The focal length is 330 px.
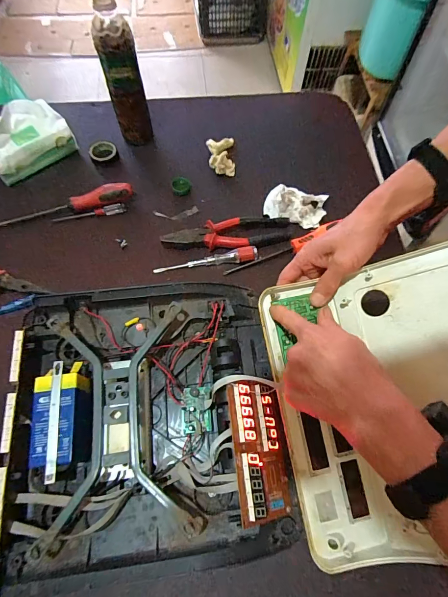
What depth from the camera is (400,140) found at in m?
1.254

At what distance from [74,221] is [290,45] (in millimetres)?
1576

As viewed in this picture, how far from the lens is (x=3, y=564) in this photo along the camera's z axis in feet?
1.090

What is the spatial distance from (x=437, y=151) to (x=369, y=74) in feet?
3.966

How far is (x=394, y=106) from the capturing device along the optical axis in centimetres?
122.8

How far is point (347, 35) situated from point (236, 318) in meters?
1.626

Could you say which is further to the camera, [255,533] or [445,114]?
[445,114]

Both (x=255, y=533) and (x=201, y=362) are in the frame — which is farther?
(x=201, y=362)

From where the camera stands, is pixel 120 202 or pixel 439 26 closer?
pixel 120 202

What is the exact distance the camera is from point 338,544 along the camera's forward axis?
36.0cm

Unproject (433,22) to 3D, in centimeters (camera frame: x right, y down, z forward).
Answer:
(63.6, -83.1, 102.0)

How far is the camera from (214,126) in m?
0.710

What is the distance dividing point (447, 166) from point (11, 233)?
631mm

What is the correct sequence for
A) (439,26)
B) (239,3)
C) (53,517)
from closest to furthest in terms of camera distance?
(53,517) < (439,26) < (239,3)

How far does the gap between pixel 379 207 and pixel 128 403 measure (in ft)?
1.195

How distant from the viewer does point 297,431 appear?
0.389m

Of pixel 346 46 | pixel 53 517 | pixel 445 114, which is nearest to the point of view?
pixel 53 517

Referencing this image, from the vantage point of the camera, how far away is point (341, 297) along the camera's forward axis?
40.6 centimetres

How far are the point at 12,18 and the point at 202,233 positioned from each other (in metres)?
2.526

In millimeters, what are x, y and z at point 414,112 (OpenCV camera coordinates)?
(693, -668, 1206)

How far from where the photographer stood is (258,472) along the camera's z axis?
34.8 centimetres

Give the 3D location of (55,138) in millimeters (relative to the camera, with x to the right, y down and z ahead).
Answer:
(-289, -272, 593)

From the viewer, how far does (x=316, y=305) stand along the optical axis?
1.317ft
